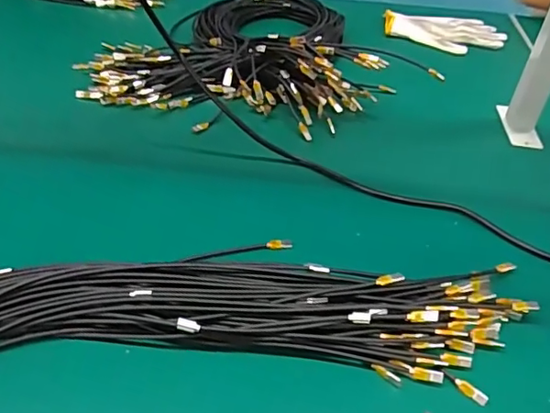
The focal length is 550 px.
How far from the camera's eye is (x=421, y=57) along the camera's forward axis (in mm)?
873

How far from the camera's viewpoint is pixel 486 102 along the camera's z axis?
76.4 centimetres

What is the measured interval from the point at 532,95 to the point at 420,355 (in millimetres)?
405

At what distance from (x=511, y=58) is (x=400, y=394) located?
0.682m

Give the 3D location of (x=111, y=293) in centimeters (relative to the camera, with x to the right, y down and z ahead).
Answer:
(-12.8, 6.8, 42.6)

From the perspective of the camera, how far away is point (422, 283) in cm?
46.1

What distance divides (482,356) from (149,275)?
0.271m

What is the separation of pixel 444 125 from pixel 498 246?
0.748ft

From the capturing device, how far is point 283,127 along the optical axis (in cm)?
67.7

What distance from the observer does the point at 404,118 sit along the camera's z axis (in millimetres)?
713

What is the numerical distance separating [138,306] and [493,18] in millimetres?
905

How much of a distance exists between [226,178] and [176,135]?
0.318 ft

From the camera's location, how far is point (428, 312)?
1.373ft

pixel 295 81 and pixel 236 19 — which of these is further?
pixel 236 19

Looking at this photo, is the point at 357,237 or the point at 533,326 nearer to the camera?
the point at 533,326

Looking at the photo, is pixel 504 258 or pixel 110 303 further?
pixel 504 258

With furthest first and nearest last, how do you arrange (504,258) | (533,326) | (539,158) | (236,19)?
(236,19), (539,158), (504,258), (533,326)

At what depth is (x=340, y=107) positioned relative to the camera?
27.19 inches

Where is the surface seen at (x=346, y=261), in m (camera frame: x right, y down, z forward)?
(0.068, 0.051, 0.513)

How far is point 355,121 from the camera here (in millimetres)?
695

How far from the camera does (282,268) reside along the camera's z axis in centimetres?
47.1

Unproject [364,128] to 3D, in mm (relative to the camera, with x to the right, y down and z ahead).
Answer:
(112, -97, 683)

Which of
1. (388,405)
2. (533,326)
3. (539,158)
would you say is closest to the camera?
(388,405)
